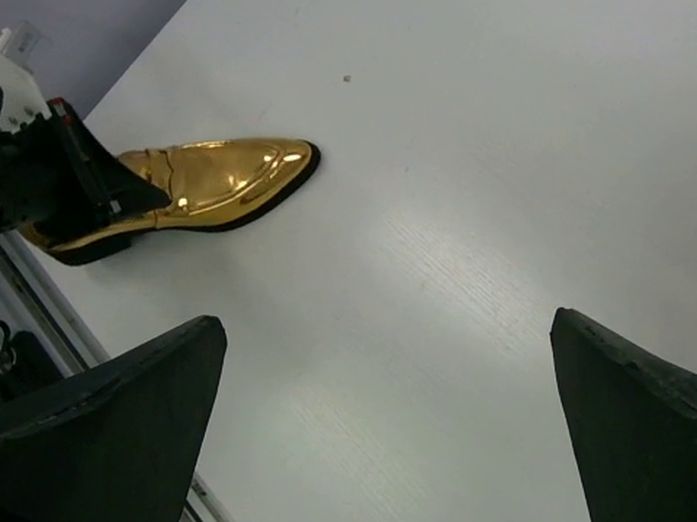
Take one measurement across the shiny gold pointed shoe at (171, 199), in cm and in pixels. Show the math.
Actual size ≈ 8.1 cm
Edge pixels: (159, 149), (178, 228)
Size in the image = √((178 - 159)² + (228 - 149)²) = 81 px
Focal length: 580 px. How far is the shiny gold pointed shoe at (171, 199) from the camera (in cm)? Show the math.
Depth = focal length × actual size / size in the image = 580 × 8.1 / 81 = 58.0 cm
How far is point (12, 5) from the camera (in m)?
0.597
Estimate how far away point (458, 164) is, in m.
0.523
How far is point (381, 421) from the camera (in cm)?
48.1
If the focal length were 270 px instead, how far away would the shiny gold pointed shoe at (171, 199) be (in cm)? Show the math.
Depth = focal length × actual size / size in the image = 270 × 8.1 / 81 = 27.0 cm
